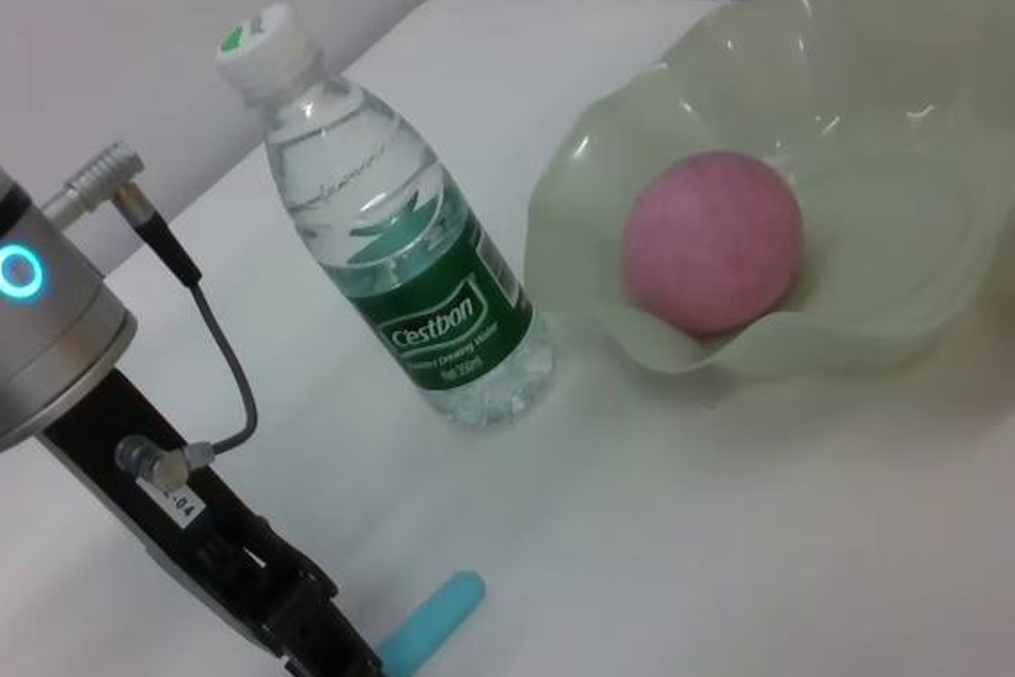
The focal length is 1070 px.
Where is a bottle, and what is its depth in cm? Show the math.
Position in the image: (408, 243)
Edge pixels: (243, 25), (523, 411)
Size in the image = sqrt((523 - 243)^2 + (411 - 25)^2) = 477 px
Actual size ≈ 17.9 cm
Depth = focal length * actual size / size in the image = 1070 * 17.9 / 477 = 40.2 cm
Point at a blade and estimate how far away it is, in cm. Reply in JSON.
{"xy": [430, 615], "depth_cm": 37.8}
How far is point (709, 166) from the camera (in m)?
0.382
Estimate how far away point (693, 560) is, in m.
0.344
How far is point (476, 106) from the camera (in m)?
0.664
